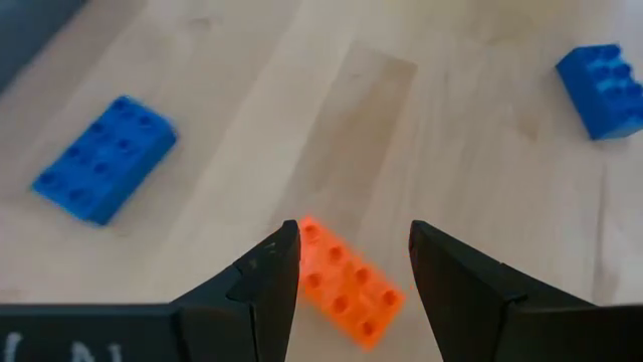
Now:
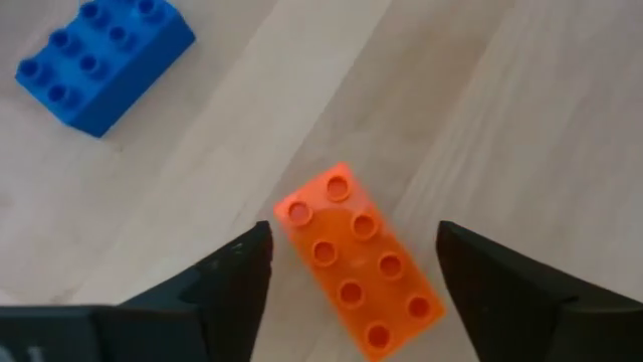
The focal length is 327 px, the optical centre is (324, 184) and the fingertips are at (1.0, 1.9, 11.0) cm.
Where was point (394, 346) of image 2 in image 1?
[379, 332]
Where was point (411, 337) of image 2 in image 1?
[388, 322]
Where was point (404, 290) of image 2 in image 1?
[377, 289]
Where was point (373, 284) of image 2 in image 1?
[354, 292]
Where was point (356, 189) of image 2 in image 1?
[325, 231]
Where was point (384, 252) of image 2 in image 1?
[356, 268]
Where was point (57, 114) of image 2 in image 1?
[75, 211]
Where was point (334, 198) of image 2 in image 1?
[310, 240]
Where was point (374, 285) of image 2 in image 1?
[355, 292]
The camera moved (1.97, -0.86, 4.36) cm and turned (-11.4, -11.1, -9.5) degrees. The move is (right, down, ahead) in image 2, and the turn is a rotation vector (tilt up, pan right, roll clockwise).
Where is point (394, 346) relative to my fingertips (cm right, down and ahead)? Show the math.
Same point in image 1: (379, 332)
Lens distortion: small
Corrected for the turn = (379, 332) rotated by (11.4, 11.1, 9.5) degrees = (421, 276)
Parallax in y = 276 - 346 = -70 px
Pixels from centre = 276 - 184 = 92 px
Depth = (focal length × move down - pixels from centre × move ahead) / parallax = (327 × (-0.86) - 92 × 4.36) / (-70) = (-281.22 - 401.12) / (-70) = -682.34 / (-70) = 9.7 cm
Right of the camera = (x - centre x) × depth / focal length = (394 - 324) × 9.7 / 327 = 2.1 cm
Down from the camera = (y - centre y) × depth / focal length = (346 - 184) × 9.7 / 327 = 4.8 cm
Offset = (right, down, depth) - fingertips = (2.1, 4.8, 9.7) - (1.0, 1.9, 11.0) = (1.1, 2.9, -1.3) cm
Would the fingertips close on that exact spot? no
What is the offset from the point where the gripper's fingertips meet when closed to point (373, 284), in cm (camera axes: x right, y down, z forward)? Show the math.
Same point in image 1: (354, 292)
Lens distortion: small
Corrected for the turn = (354, 292) rotated by (11.4, 11.1, 9.5) degrees = (404, 234)
Parallax in y = 234 - 284 = -50 px
Pixels from centre = 234 - 184 = 50 px
Depth = (focal length × move down - pixels from centre × move ahead) / parallax = (327 × (-0.86) - 50 × 4.36) / (-50) = (-281.22 - 218) / (-50) = -499.22 / (-50) = 10.0 cm
Right of the camera = (x - centre x) × depth / focal length = (373 - 324) × 10.0 / 327 = 1.5 cm
Down from the camera = (y - centre y) × depth / focal length = (284 - 184) × 10.0 / 327 = 3.1 cm
Offset = (right, down, depth) - fingertips = (1.5, 3.1, 10.0) - (1.0, 1.9, 11.0) = (0.5, 1.2, -1.0) cm
Would the fingertips close on that exact spot? yes
